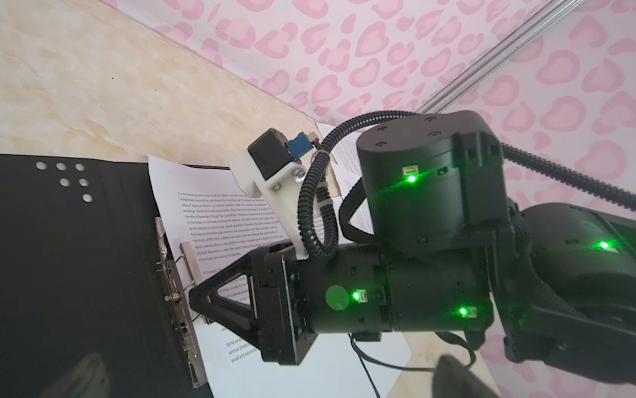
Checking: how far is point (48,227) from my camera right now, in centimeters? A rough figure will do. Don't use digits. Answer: twenty-three centimetres
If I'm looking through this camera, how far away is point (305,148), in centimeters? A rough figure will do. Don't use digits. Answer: twenty-six centimetres
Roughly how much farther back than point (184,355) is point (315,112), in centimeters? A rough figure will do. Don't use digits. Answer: fifty-three centimetres
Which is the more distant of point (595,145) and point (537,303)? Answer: point (595,145)
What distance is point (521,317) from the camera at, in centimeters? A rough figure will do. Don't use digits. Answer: nineteen centimetres
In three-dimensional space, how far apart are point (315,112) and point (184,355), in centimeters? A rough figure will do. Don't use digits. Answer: sixty-two centimetres
